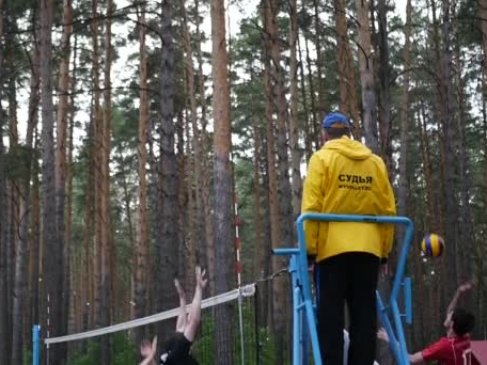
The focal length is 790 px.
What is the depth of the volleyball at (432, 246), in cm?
580.7
